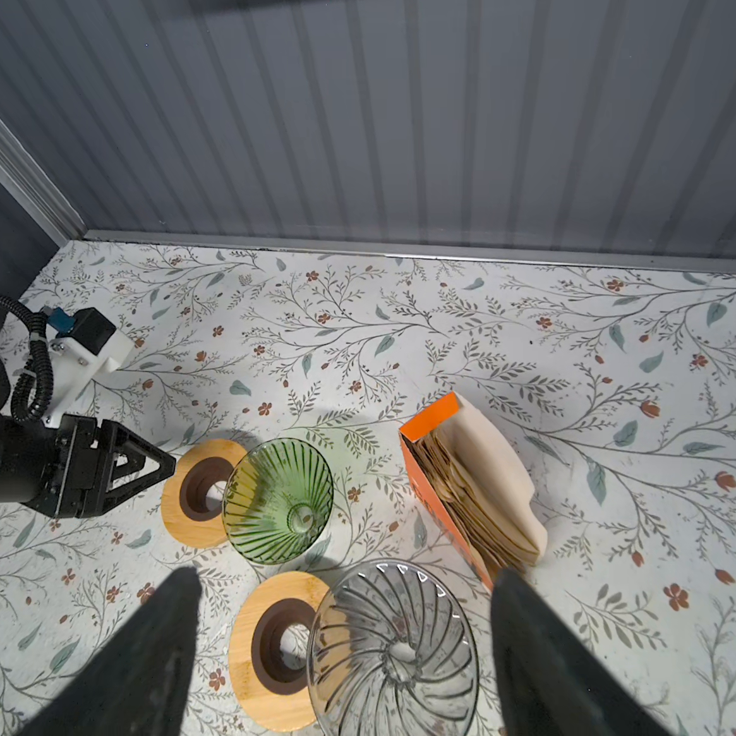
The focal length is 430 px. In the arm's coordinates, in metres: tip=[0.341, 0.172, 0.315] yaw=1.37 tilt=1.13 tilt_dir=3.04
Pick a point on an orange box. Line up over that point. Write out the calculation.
Orange box: pixel (444, 408)
Spot straight below the gripper: (416, 666)
Error right in the picture ~ 0.042 m
Error up in the picture ~ 0.145 m
Picture right, in the arm's axes = (cos(yaw), sin(yaw)) = (cos(1.37), sin(1.37)) = (0.199, 0.980)
Picture up, in the arm's axes = (-sin(yaw), cos(yaw)) = (-0.980, 0.199)
Move = error right * picture right + error up * picture up = 0.042 * (0.199, 0.980) + 0.145 * (-0.980, 0.199) = (-0.134, 0.070) m
New position = tip + move = (0.341, 0.172) + (-0.134, 0.070) = (0.207, 0.242) m
Distance to move = sqrt((-0.134)**2 + 0.070**2) = 0.151 m
Lined up to begin with (within 0.02 m)? 0.151 >= 0.02, so no
